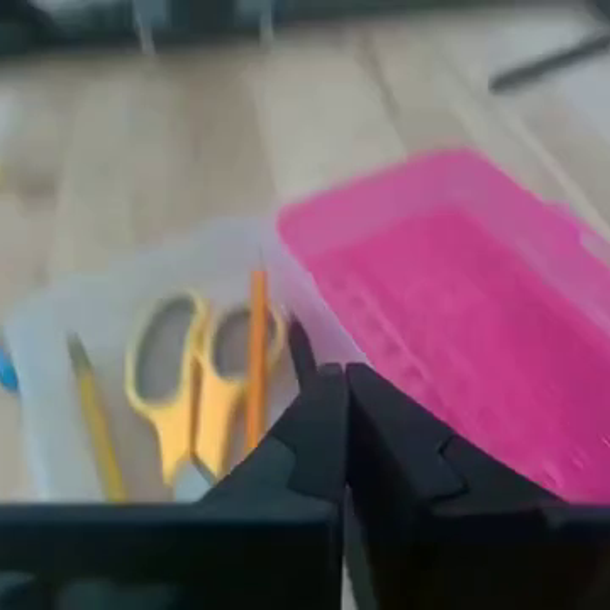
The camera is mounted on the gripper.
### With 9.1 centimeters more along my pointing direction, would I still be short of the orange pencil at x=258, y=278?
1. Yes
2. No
1

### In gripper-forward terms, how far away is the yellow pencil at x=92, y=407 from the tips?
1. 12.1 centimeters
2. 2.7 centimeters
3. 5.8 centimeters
1

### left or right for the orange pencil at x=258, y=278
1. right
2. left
2

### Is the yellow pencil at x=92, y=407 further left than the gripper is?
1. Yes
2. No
1

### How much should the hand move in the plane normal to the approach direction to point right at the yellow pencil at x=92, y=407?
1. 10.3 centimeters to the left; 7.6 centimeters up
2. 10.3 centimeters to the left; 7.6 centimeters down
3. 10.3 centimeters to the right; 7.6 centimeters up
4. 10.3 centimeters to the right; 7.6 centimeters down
2

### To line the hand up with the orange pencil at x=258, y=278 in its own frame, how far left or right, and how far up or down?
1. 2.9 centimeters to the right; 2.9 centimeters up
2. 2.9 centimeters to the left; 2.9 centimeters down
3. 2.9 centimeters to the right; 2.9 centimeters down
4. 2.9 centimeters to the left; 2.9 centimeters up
2

